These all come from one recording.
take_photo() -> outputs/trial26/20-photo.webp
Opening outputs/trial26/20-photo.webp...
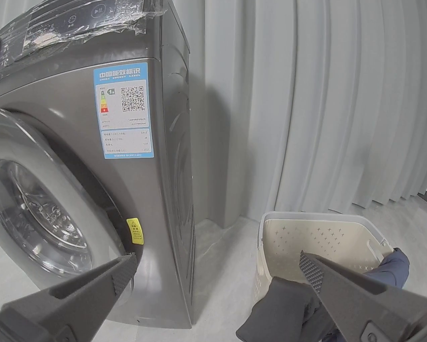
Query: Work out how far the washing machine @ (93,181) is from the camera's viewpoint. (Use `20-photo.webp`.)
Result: 0.209 m
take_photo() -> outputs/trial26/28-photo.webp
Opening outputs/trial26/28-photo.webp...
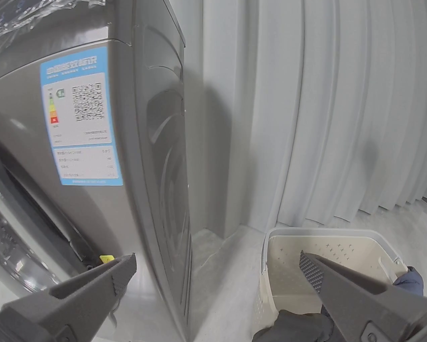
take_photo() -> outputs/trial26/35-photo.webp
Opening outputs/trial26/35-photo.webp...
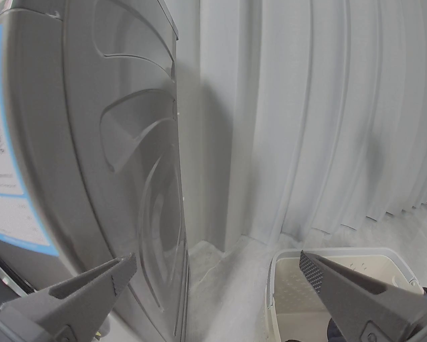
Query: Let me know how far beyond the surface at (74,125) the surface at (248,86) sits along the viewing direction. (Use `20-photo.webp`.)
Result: 0.500 m
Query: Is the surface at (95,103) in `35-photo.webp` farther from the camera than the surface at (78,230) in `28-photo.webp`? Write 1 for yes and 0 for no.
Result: 0
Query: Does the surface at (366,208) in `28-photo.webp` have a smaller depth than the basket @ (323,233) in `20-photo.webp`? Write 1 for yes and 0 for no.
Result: 0
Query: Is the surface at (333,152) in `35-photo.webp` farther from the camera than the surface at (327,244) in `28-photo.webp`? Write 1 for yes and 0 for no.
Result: 1
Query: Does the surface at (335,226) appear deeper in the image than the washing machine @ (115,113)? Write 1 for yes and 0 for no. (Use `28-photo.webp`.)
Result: 1
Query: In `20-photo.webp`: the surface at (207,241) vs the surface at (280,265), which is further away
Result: the surface at (207,241)
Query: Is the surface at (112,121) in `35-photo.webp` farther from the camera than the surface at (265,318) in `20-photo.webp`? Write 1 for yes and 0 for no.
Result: 0
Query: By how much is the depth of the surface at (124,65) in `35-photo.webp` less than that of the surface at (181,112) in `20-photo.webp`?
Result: 0.242 m
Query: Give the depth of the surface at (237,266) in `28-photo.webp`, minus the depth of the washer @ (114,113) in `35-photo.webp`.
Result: 0.578 m
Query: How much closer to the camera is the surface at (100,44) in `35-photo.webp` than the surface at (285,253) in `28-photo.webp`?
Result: 0.379 m
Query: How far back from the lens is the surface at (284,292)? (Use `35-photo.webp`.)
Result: 0.427 m
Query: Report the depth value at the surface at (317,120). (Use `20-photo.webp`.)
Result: 0.690 m
